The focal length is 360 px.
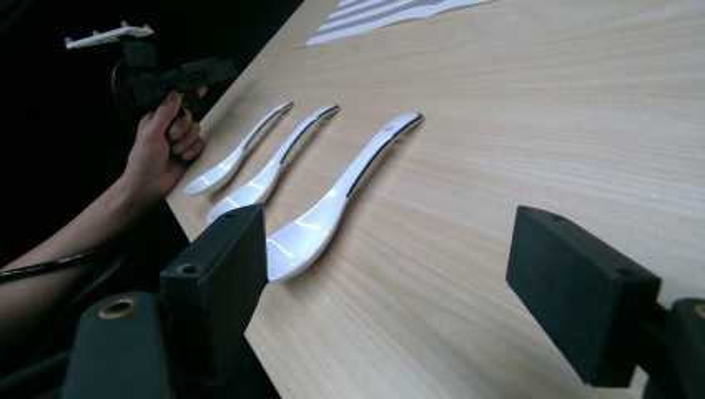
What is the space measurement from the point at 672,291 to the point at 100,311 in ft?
0.44

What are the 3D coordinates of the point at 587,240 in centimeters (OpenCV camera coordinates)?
(4.9, 0.9, 7.5)

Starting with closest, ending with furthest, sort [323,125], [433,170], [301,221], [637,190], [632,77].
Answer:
[637,190], [632,77], [433,170], [301,221], [323,125]

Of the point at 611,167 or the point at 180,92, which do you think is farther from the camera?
the point at 180,92

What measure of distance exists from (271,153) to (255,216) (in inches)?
9.65

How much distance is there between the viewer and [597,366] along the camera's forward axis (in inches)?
2.61

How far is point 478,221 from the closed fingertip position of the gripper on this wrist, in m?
0.06

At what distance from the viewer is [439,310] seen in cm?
13.6

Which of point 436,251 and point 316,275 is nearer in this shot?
point 436,251

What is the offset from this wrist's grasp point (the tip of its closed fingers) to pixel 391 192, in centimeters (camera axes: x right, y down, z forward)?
(1.2, -1.0, 8.1)

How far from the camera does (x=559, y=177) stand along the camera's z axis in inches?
5.40

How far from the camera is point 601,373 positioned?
0.07 m

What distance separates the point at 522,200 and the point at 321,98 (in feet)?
0.75

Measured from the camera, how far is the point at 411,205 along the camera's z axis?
0.586 feet

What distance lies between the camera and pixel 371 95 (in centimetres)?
27.2

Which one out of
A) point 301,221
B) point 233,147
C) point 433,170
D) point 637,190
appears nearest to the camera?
point 637,190

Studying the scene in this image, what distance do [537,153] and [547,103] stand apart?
0.094 feet

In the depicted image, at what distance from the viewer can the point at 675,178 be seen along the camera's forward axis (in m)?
0.11

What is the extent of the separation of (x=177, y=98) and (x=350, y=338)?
1.204 feet

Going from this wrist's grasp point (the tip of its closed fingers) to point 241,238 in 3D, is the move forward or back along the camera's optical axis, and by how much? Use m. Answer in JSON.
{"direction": "back", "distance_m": 0.030}

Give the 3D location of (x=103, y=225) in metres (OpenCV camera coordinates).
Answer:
(-0.295, 0.031, 0.427)

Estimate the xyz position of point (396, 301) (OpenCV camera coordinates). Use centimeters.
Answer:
(1.9, 4.3, 15.0)

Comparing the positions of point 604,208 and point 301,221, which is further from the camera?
point 301,221

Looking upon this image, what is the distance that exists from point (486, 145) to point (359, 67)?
7.13 inches

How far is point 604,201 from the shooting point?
0.397ft

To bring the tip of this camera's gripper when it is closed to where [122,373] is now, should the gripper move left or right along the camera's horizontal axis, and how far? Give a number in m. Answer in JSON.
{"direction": "left", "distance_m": 0.040}

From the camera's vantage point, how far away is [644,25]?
153 mm
